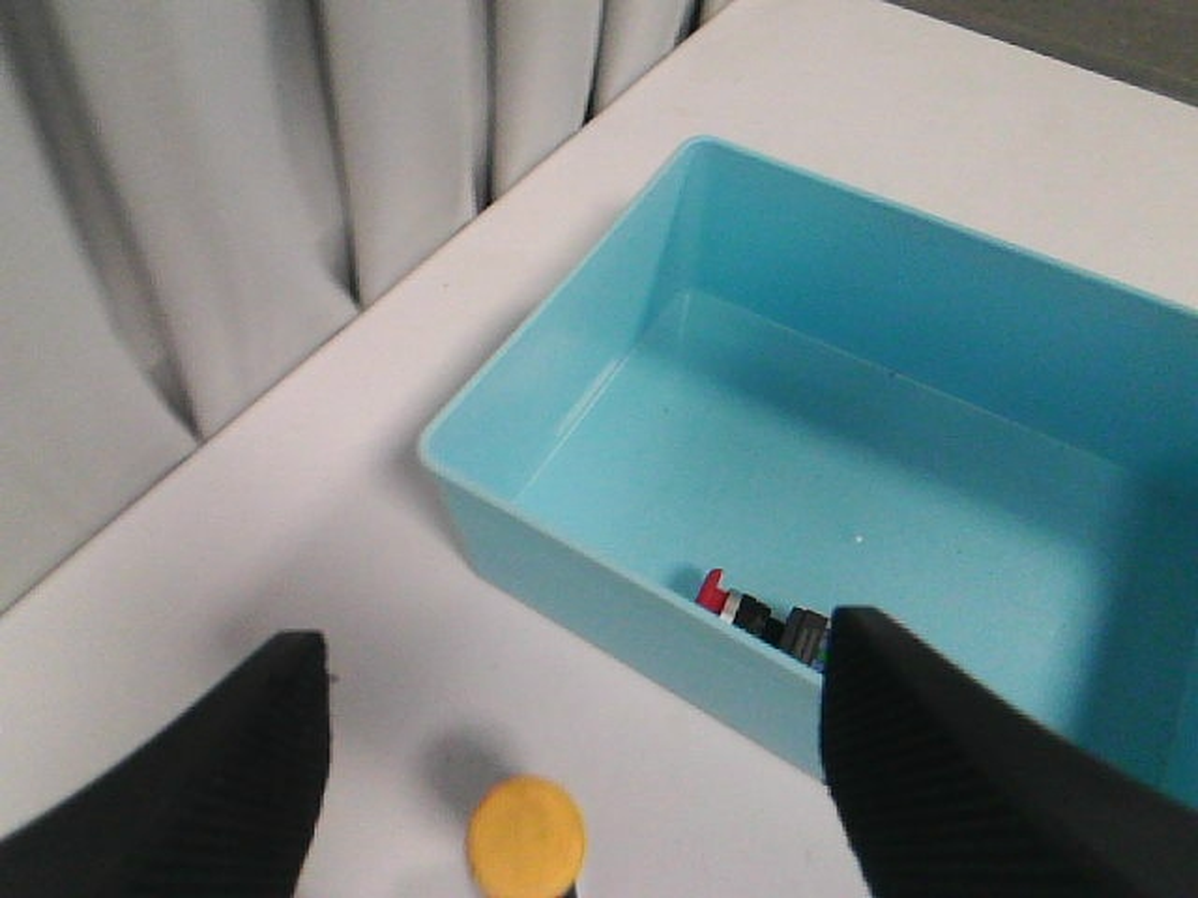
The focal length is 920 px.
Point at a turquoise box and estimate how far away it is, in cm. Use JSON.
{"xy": [800, 384], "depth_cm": 49.5}
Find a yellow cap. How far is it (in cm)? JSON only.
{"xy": [526, 840], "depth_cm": 29.2}
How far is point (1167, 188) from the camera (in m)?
0.603
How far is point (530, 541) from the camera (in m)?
0.352
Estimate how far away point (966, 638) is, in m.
0.411
